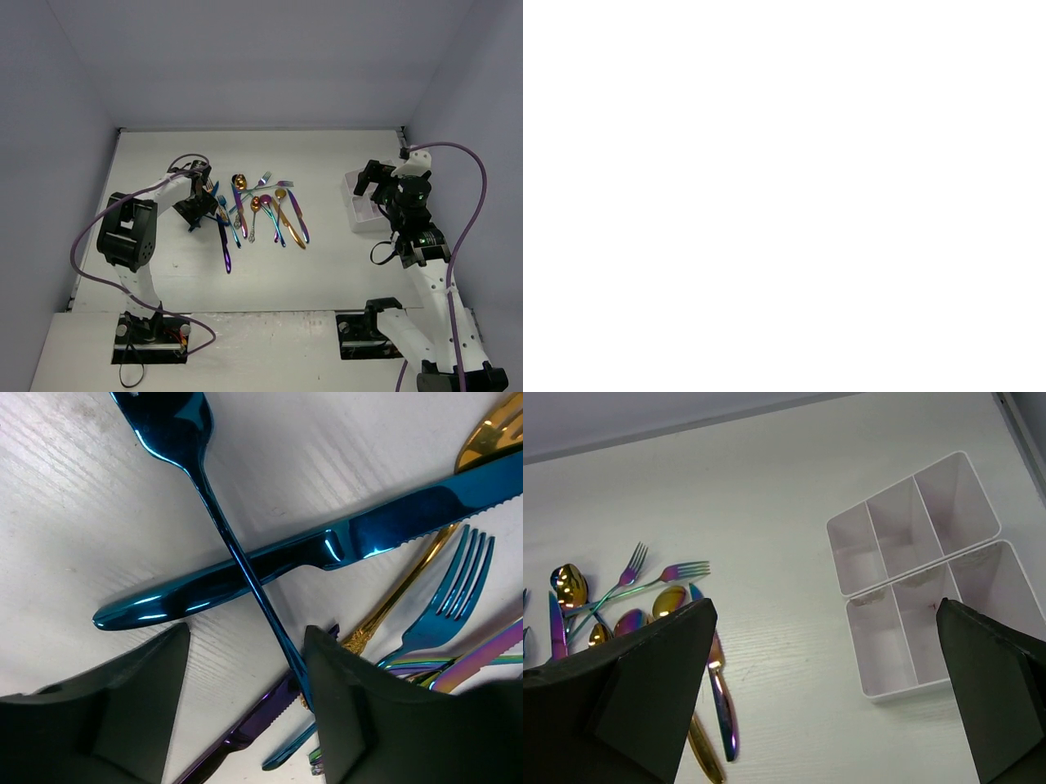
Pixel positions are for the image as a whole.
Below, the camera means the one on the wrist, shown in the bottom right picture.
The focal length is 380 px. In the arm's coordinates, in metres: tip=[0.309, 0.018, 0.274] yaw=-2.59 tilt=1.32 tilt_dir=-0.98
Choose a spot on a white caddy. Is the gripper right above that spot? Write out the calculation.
White caddy: pixel (922, 571)
Going straight down, the gripper lands at: (861, 683)
Error right in the image ≈ 0.060 m
Error up in the image ≈ 0.089 m
Image right, in the arm's axes = (cos(yaw), sin(yaw)) = (cos(-2.59), sin(-2.59)) = (-0.852, -0.524)
Image up, in the arm's axes = (-sin(yaw), cos(yaw)) = (0.524, -0.852)
Move = error right × image right + error up × image up = 0.060 × (-0.852, -0.524) + 0.089 × (0.524, -0.852) = (-0.004, -0.107) m
New position = tip + move = (0.309, 0.018) + (-0.004, -0.107) = (0.305, -0.089) m
Length of the move = √((-0.004)² + (-0.107)²) = 0.107 m
Lined up (within 0.02 m)? 0.107 ≥ 0.02, so no
